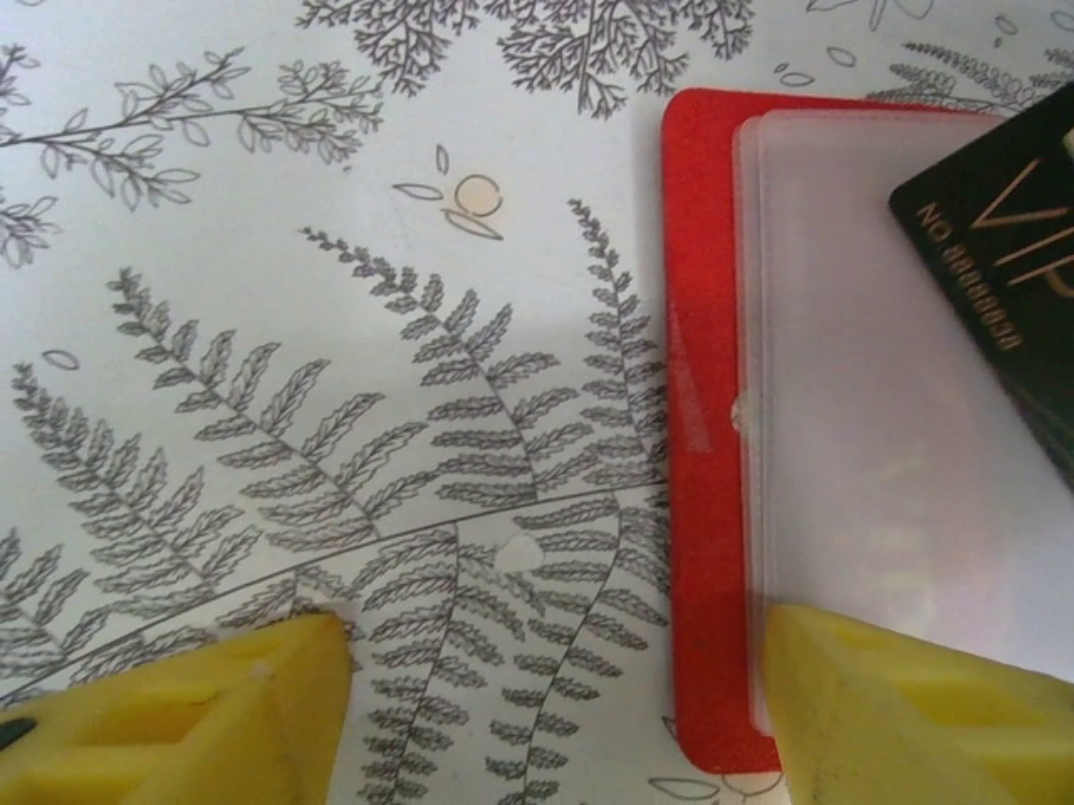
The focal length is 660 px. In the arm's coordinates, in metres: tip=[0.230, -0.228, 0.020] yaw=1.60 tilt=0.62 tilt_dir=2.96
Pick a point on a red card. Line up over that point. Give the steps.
Red card: at (722, 742)
Spot straight below the gripper: (548, 634)
Gap right in the picture ~ 0.027 m
Gap up in the picture ~ -0.017 m
Picture right, in the arm's axes = (cos(yaw), sin(yaw)) = (cos(1.60), sin(1.60)) = (-0.029, 1.000)
Picture up, in the arm's axes = (-sin(yaw), cos(yaw)) = (-1.000, -0.029)
Move = gap right * picture right + gap up * picture up = 0.027 * (-0.029, 1.000) + (-0.017) * (-1.000, -0.029) = (0.016, 0.027) m
Goal = tip + move = (0.230, -0.228) + (0.016, 0.027) = (0.246, -0.201) m
Distance to move = sqrt(0.016**2 + 0.027**2) = 0.031 m
Lined up already (within 0.02 m)? 0.031 >= 0.02, so no
